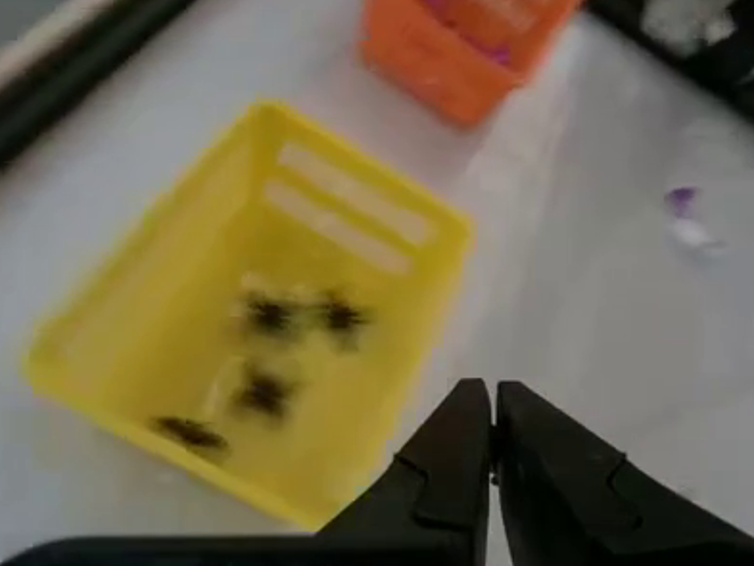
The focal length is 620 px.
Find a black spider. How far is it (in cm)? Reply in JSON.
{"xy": [267, 390], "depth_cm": 26.1}
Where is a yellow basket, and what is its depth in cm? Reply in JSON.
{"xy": [236, 342], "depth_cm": 26.6}
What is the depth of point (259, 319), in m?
0.275
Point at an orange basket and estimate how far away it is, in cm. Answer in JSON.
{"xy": [467, 8], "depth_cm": 46.1}
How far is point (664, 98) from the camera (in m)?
0.526
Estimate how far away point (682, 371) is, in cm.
37.9
